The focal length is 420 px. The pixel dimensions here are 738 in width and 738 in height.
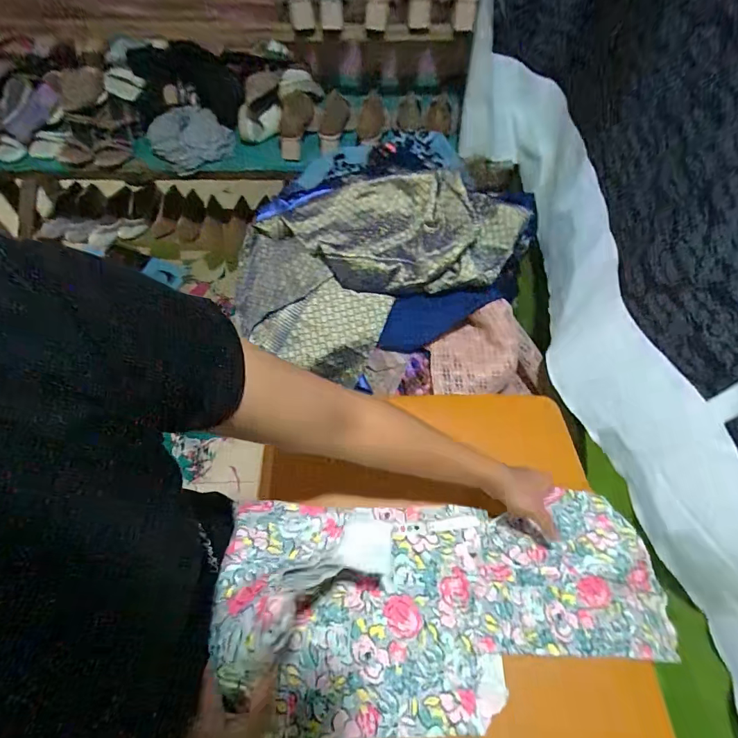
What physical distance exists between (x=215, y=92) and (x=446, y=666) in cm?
136.5

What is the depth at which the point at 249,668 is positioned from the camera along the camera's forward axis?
1.006ft

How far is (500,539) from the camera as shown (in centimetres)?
54.6

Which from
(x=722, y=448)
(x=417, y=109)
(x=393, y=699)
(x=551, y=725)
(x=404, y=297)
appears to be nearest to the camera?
(x=393, y=699)

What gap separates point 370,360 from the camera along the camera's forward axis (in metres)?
0.869

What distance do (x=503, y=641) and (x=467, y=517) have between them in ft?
0.485

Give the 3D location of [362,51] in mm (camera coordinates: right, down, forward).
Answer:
(-18, -857, 1121)

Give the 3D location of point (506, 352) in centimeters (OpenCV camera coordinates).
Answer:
(28.4, -3.4, 85.6)

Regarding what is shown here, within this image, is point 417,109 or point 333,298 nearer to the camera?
point 333,298

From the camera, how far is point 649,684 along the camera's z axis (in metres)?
0.612

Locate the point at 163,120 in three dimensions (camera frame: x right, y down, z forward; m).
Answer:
(-0.539, -0.652, 1.089)

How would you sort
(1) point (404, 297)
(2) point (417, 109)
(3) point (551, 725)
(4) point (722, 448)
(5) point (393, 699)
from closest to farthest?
(5) point (393, 699), (4) point (722, 448), (3) point (551, 725), (1) point (404, 297), (2) point (417, 109)

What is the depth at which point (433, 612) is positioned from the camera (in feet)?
1.655

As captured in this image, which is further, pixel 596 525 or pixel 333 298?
pixel 333 298

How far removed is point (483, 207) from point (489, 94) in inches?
13.71

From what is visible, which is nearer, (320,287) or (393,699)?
(393,699)

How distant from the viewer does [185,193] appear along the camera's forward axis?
1.595 metres

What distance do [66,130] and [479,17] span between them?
43.24 inches

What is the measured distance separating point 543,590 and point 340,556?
0.280 meters

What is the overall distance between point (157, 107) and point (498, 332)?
1.144 metres

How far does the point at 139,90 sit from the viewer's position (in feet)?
3.833

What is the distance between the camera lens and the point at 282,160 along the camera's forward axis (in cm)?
110.8

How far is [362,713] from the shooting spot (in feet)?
1.489
